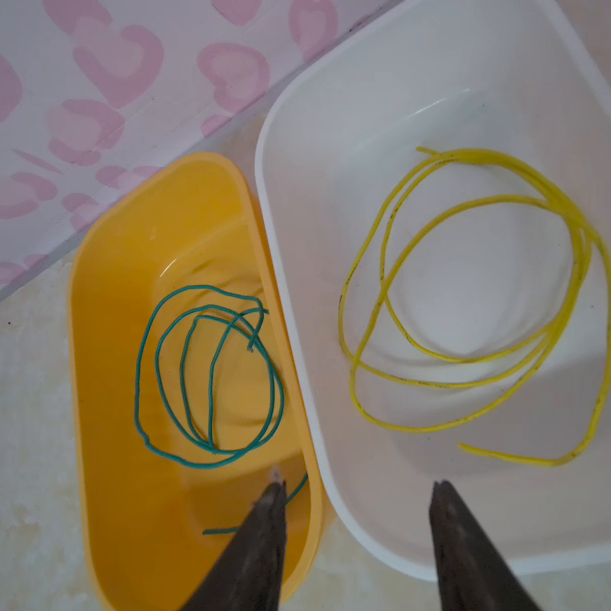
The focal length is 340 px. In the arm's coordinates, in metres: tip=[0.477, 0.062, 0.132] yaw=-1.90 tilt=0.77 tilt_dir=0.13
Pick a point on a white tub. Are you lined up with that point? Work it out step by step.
White tub: pixel (479, 73)
Spot straight below the gripper: (431, 439)
Offset right in the picture ≈ 0.044 m
Offset up in the picture ≈ 0.202 m
Picture right, in the arm's axes = (cos(yaw), sin(yaw)) = (cos(-1.90), sin(-1.90)) = (-0.323, -0.946)
Picture up, in the arm's axes = (-sin(yaw), cos(yaw)) = (0.946, -0.323)
Move = offset right * picture right + offset up * picture up = 0.044 * (-0.323, -0.946) + 0.202 * (0.946, -0.323) = (0.177, -0.107) m
Target = tip + move = (0.477, 0.062) + (0.177, -0.107) = (0.654, -0.045) m
Length of the move = sqrt(0.177^2 + (-0.107)^2) = 0.207 m
Lined up (within 0.02 m)? 0.207 >= 0.02, so no
